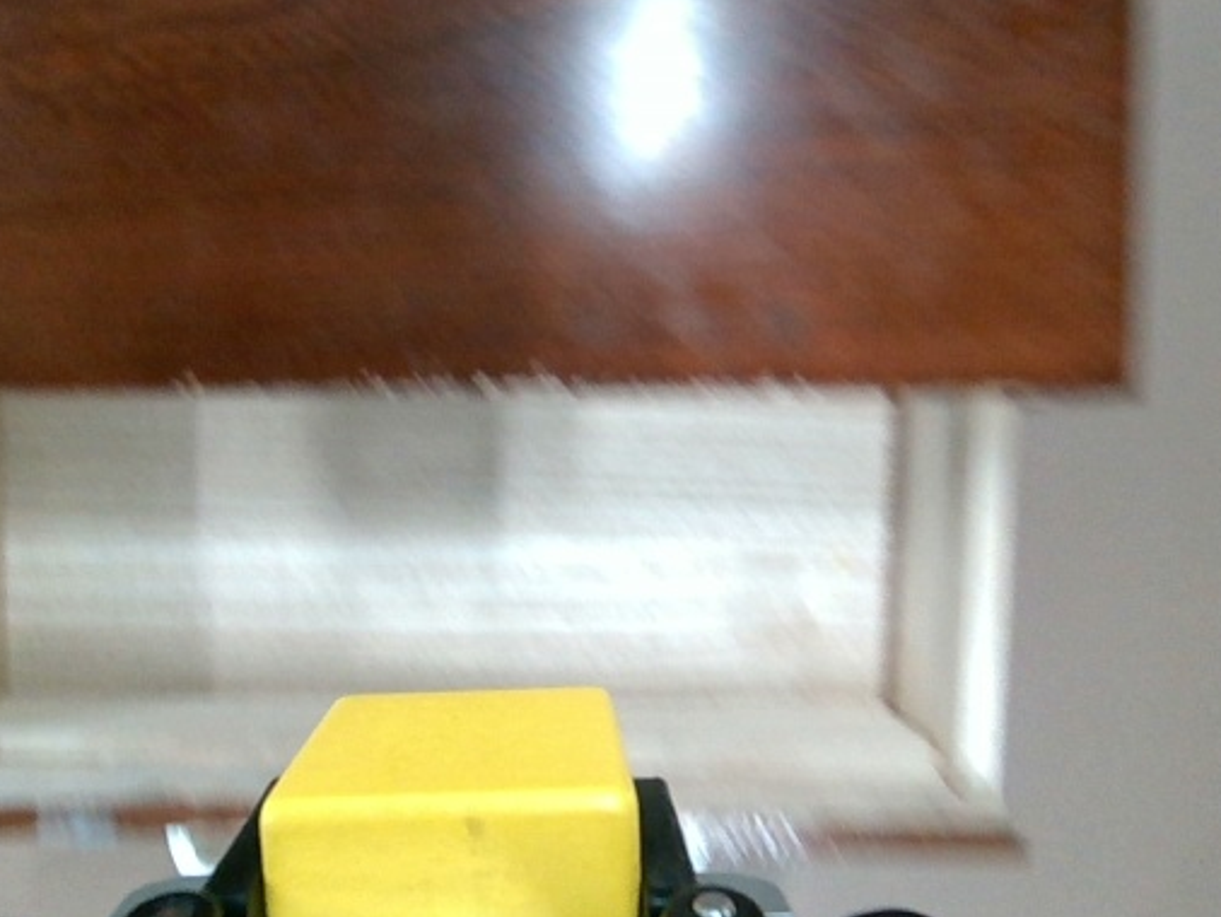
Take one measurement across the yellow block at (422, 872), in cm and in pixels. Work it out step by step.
True span ≈ 4.9 cm
Endpoints: (266, 872), (638, 872)
Span in pixels = 638 - 266 = 372 px
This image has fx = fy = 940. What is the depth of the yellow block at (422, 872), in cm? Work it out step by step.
Depth = focal length * true span / span in pixels = 940 * 4.9 / 372 = 12.4 cm
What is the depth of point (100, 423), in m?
0.310
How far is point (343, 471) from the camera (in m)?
0.311
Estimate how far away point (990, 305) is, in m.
0.222
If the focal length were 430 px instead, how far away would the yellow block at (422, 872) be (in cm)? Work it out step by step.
Depth = focal length * true span / span in pixels = 430 * 4.9 / 372 = 5.7 cm
